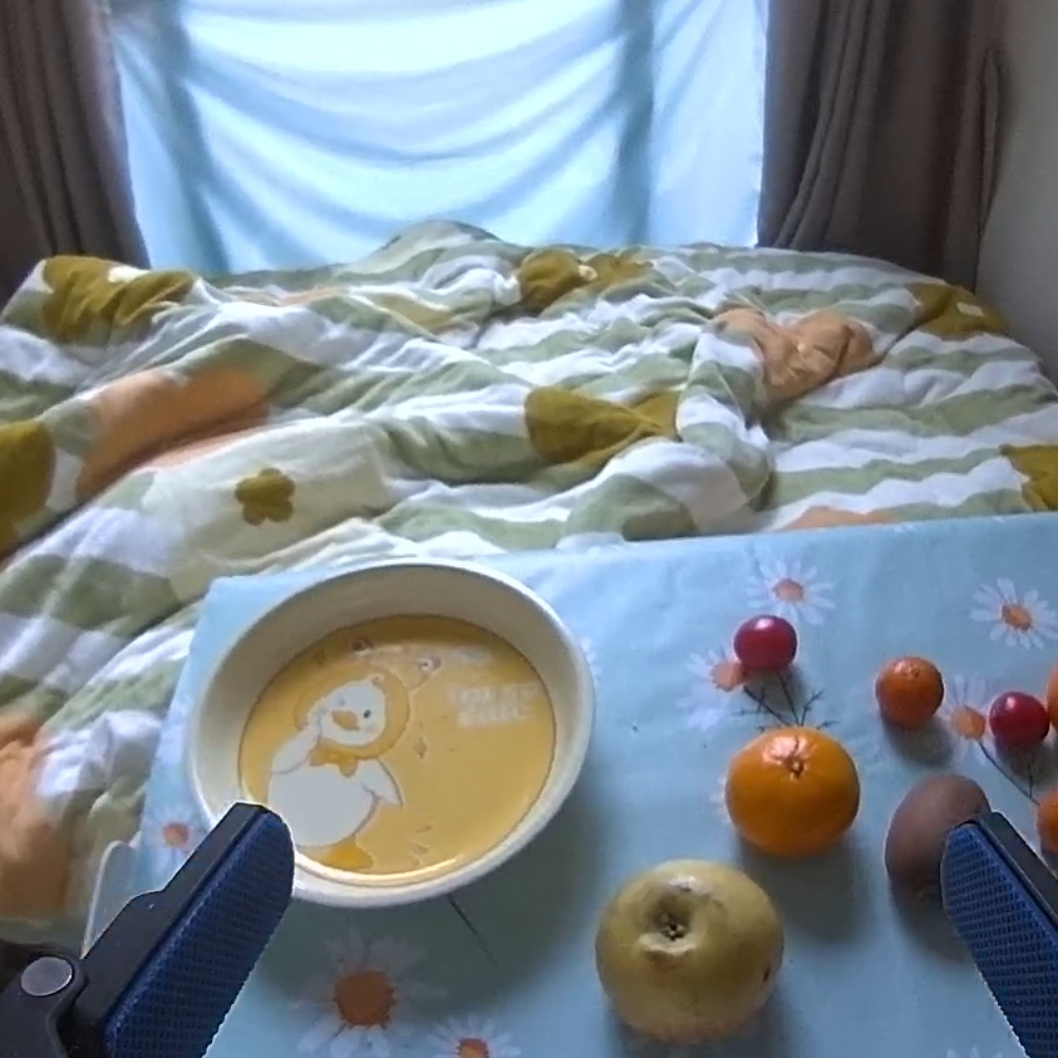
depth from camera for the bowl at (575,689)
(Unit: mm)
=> Looks like 357 mm.
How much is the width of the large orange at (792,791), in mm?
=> Around 58 mm, I'd say.
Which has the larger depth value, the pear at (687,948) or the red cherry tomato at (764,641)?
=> The red cherry tomato is the farther one.
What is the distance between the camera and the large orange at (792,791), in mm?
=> About 305 mm from the camera.
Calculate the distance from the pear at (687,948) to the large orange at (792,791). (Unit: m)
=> 0.086 m or so.
